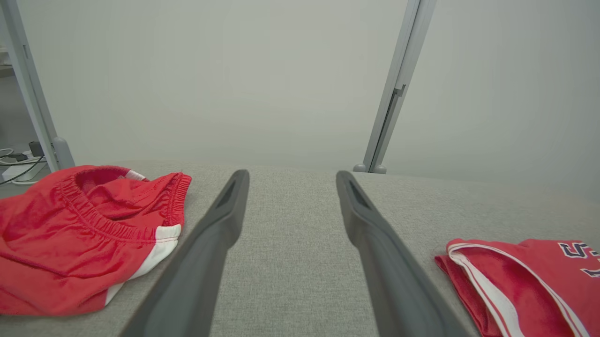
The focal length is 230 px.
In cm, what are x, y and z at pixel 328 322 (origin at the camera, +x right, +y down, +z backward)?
(2.6, 13.6, -19.2)

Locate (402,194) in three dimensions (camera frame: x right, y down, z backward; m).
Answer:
(0.174, 0.054, -0.380)

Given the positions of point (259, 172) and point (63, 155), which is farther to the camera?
point (63, 155)

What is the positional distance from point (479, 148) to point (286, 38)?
2.283 ft

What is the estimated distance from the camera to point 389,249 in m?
0.067

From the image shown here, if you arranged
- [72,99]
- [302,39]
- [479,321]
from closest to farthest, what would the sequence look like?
[479,321] → [302,39] → [72,99]

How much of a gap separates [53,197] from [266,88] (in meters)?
0.503

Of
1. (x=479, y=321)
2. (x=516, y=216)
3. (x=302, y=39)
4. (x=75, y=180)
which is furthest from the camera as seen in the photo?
(x=302, y=39)

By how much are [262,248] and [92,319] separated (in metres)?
0.151

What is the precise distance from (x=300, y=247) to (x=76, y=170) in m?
0.265

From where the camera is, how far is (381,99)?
657 mm

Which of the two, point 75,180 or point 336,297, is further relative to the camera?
point 75,180

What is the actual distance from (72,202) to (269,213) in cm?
21.3

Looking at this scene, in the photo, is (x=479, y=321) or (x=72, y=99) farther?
(x=72, y=99)

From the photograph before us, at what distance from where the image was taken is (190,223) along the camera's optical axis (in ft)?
0.895

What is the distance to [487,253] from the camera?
0.229m

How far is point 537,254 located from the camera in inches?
9.15

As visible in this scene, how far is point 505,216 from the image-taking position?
0.351 meters

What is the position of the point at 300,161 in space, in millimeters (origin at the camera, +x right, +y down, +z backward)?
(7, -5, -747)

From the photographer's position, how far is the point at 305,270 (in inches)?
9.15

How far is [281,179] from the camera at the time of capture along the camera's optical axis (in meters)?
0.388

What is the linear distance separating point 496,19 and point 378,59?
1.023ft

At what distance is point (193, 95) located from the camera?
25.24 inches
